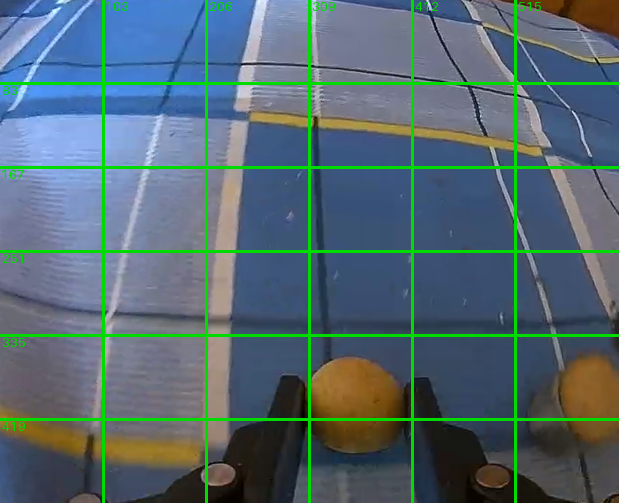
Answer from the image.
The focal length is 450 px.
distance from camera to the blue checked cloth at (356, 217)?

18.8 centimeters

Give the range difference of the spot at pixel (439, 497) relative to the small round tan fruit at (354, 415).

-3.6 centimeters

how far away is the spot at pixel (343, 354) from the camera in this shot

15.1 centimeters

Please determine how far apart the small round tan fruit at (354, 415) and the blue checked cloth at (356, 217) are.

9.8 centimeters

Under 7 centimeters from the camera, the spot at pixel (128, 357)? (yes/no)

no

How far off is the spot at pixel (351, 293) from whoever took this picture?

16.6 centimeters

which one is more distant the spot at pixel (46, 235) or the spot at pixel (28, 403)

the spot at pixel (46, 235)

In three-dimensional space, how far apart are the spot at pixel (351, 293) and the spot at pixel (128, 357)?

8.4 centimeters

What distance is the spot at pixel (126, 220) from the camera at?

17.2 centimeters

